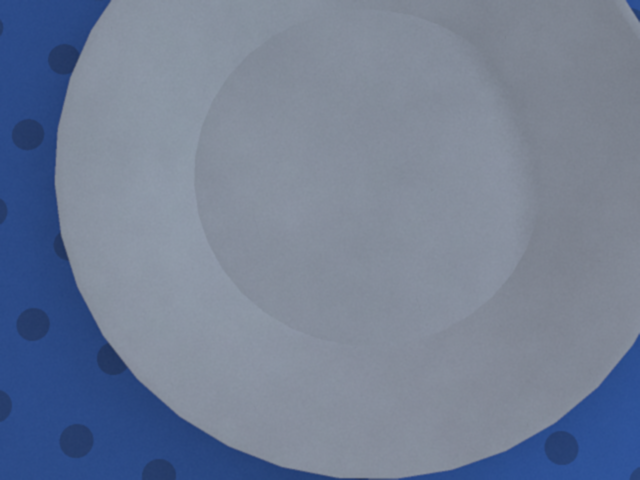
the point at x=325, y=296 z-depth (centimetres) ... 48.6
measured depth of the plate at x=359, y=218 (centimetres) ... 49.2
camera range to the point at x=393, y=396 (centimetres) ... 47.2
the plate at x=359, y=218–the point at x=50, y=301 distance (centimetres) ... 10.9
